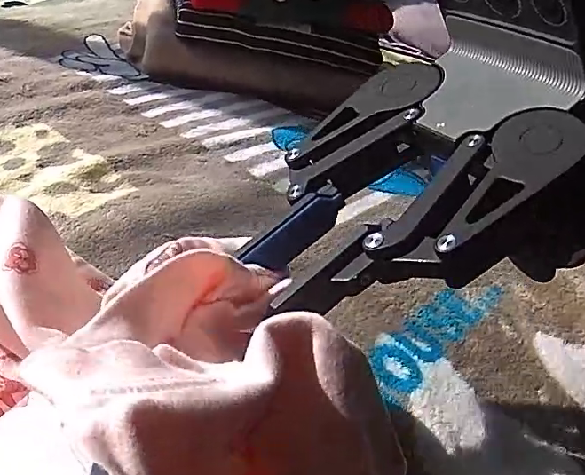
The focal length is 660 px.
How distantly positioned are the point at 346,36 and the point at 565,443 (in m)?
0.40

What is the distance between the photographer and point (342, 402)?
199 millimetres

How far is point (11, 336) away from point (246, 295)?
0.09m

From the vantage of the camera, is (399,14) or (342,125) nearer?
(342,125)

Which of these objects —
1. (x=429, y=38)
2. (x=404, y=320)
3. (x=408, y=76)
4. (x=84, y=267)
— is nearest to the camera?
(x=84, y=267)

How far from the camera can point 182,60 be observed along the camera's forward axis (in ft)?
1.88

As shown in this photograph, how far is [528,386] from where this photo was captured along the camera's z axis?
14.33 inches

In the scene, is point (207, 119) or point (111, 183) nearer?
point (111, 183)

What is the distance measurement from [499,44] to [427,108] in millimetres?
46

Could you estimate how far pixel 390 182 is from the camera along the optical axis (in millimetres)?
513

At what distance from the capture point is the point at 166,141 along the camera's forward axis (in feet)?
1.56

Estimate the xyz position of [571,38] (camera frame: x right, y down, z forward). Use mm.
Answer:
(112, -81, 238)

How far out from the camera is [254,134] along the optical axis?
0.52 meters

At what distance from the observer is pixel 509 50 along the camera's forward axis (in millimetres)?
273

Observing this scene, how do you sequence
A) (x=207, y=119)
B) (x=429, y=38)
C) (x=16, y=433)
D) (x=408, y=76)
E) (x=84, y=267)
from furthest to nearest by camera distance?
1. (x=429, y=38)
2. (x=207, y=119)
3. (x=408, y=76)
4. (x=84, y=267)
5. (x=16, y=433)

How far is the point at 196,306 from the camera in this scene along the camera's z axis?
0.23 meters

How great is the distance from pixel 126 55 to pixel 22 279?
1.363 feet

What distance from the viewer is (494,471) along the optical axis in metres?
0.30

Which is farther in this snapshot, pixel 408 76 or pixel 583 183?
pixel 408 76

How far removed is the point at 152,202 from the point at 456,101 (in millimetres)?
203

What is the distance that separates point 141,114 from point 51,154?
4.02 inches

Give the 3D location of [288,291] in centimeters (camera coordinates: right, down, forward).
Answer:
(-0.1, 1.9, 23.7)

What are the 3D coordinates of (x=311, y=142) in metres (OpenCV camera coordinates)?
(0.009, -0.043, 0.301)
